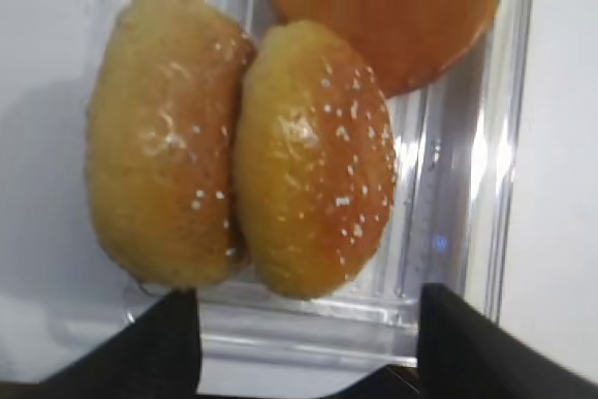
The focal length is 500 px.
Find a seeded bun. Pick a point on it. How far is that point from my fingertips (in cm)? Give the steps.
Where the fingertips would meet: at (309, 341), depth ≈ 12.1 cm
Seeded bun: at (314, 155), depth ≈ 14.7 cm
Ahead = object depth − fingertip depth = 14.7 − 12.1 = 2.6 cm
Right of the fingertips ≈ 0.2 cm
Down from the fingertips ≈ -4.8 cm
Straight-line distance = √(ahead² + right² + down²) = √(2.6² + 0.2² + (-4.8)²) = 5.5 cm
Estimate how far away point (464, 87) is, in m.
0.23
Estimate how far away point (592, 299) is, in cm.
25.9
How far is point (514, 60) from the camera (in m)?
0.25
